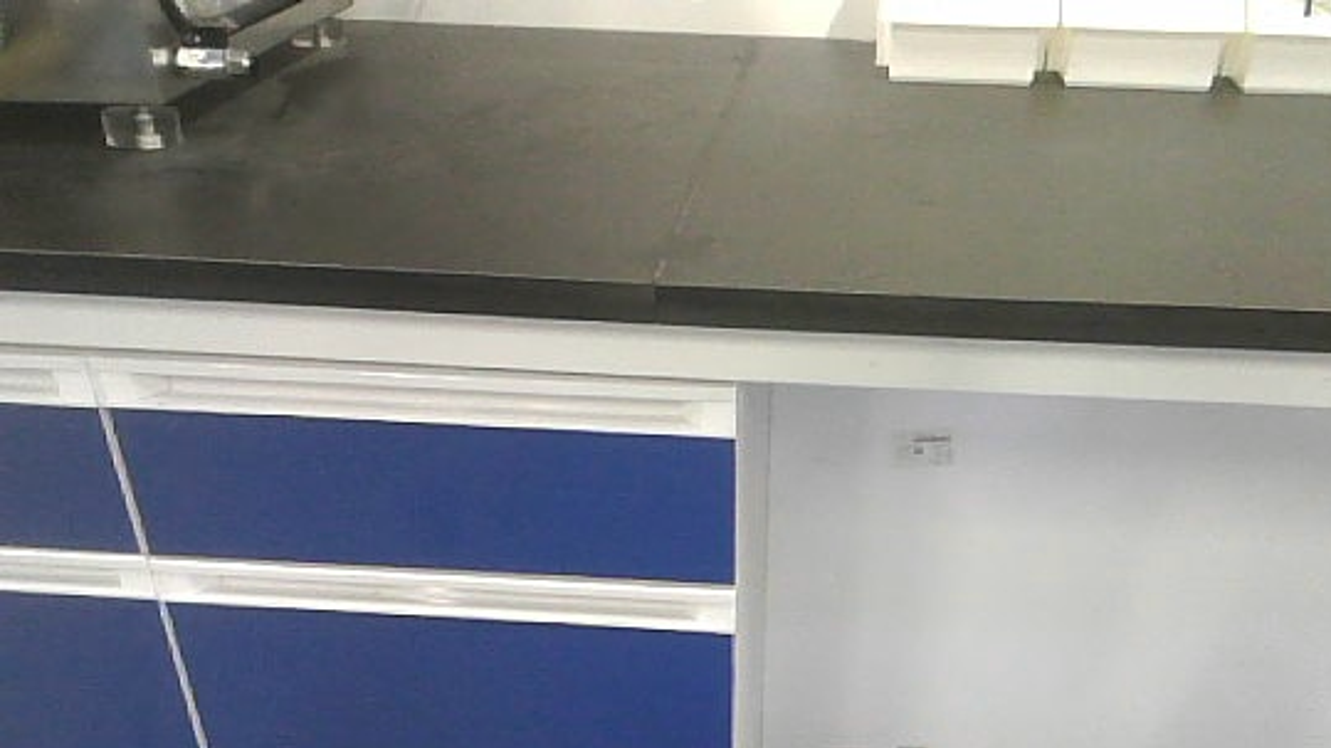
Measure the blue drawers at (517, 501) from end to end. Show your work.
Physical size ≈ 38.5 cm
Opposite edges: (133, 482), (733, 512)
Apparent size = √((733 − 133)² + (512 − 482)²) = 601 px
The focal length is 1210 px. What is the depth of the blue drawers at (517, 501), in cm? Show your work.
Distance = focal length × physical size ÷ apparent size = 1210 × 38.5 ÷ 601 = 77.5 cm
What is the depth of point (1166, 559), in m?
1.11
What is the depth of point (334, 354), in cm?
72.1
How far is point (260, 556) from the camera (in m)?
0.81
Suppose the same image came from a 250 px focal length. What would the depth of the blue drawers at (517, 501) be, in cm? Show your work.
Distance = focal length × physical size ÷ apparent size = 250 × 38.5 ÷ 601 = 16.0 cm
